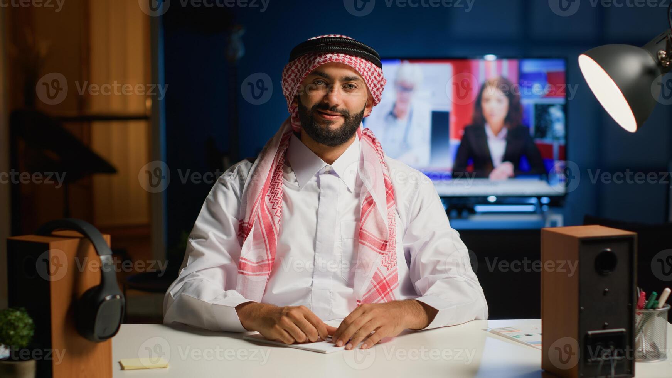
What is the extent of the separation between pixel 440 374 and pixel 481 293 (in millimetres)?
575

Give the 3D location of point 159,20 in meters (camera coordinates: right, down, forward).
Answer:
(-1.41, -1.35, 4.94)

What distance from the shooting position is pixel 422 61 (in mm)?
4734

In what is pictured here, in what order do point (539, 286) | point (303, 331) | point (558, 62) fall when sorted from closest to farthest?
point (303, 331) < point (539, 286) < point (558, 62)

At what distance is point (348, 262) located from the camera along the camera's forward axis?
1.94 meters

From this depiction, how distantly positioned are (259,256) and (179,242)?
3380 mm

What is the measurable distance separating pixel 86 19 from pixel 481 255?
399cm

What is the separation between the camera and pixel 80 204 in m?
5.36

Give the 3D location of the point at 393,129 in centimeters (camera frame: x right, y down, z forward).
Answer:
(44, -45, 473)

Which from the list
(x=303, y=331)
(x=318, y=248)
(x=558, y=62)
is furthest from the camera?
(x=558, y=62)

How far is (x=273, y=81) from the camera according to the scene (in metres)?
4.98

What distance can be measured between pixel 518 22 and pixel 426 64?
87cm

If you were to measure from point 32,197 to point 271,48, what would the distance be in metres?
2.42

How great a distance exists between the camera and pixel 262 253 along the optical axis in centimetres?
186

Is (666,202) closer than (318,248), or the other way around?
(318,248)

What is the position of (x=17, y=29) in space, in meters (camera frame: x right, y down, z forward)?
(-2.66, -1.33, 5.16)

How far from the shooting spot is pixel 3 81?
506cm

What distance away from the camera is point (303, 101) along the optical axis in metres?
2.05

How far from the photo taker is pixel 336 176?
80.7 inches

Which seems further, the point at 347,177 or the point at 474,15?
the point at 474,15

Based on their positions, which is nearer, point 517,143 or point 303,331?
point 303,331

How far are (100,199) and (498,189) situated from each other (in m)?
3.37

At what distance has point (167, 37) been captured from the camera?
4.96 meters
